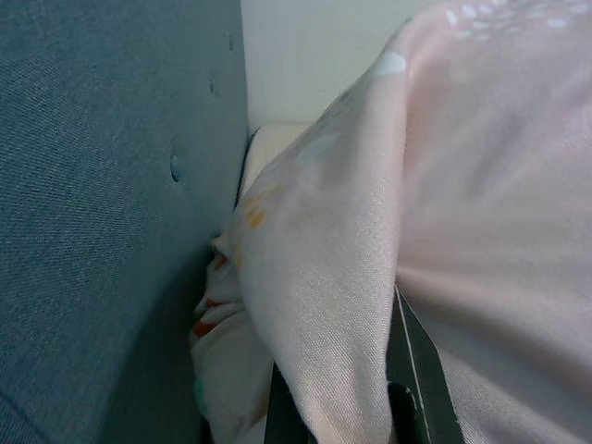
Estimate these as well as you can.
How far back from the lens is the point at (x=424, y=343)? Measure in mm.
approximately 73 millimeters
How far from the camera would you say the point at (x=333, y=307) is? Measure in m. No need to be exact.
approximately 0.07 meters
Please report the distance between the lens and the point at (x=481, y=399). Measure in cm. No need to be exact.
approximately 8 centimeters
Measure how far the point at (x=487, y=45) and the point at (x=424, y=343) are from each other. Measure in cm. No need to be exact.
approximately 12 centimeters
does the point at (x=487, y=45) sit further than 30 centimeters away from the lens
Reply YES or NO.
NO
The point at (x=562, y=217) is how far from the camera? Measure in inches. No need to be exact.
approximately 4 inches
